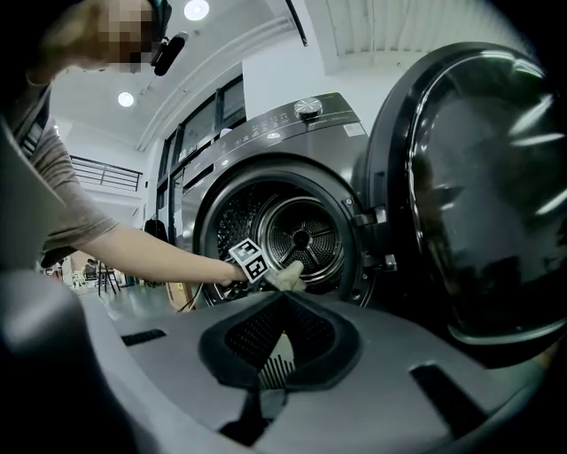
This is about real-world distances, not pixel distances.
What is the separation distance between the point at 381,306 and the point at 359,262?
3.89 inches

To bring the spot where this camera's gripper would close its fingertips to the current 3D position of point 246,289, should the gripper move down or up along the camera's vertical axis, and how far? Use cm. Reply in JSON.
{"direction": "down", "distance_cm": 11.7}

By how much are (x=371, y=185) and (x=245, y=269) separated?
0.299m

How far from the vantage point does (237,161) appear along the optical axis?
306mm

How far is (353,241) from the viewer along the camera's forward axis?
0.233m

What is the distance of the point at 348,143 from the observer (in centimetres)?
22.9

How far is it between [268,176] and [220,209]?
0.169m

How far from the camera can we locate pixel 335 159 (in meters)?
0.235

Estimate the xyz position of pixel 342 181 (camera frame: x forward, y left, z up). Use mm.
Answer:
(235, -111, 83)

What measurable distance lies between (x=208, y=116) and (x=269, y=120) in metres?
3.631

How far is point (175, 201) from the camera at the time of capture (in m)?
2.551

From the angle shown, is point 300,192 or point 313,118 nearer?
point 313,118

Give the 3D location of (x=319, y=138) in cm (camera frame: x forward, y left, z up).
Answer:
(24.6, -7.4, 18.1)

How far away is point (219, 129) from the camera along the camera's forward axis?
6.521 ft

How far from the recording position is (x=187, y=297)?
864mm

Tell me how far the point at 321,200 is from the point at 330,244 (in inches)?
19.02

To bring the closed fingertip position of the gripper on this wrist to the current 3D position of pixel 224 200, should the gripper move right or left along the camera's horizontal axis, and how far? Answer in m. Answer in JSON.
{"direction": "left", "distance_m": 0.155}

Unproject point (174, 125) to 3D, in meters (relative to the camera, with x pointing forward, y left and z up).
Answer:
(2.847, 3.358, 3.083)

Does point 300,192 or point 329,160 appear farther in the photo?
point 300,192

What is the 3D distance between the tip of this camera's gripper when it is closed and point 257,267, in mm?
229

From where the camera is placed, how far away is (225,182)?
1.104 ft

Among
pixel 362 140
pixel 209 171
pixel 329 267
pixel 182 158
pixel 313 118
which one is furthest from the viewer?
pixel 182 158

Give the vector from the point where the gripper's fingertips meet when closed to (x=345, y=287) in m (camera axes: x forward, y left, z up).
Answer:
(0.128, -0.129, -0.070)

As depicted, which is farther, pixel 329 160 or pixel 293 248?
pixel 293 248

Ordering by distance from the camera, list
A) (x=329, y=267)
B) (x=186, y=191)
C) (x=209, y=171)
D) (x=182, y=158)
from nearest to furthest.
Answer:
(x=209, y=171) < (x=186, y=191) < (x=329, y=267) < (x=182, y=158)

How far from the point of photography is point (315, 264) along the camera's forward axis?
70.3 cm

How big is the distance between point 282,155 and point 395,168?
21.9 cm
